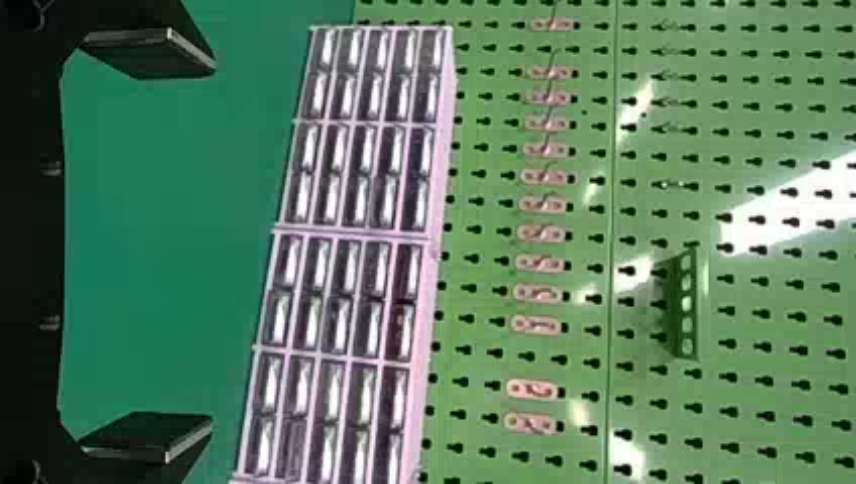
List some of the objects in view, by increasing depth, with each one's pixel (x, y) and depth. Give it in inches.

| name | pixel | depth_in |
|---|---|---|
| green bracket with holes | [675, 281] | 26.3 |
| green pegboard | [723, 128] | 28.4 |

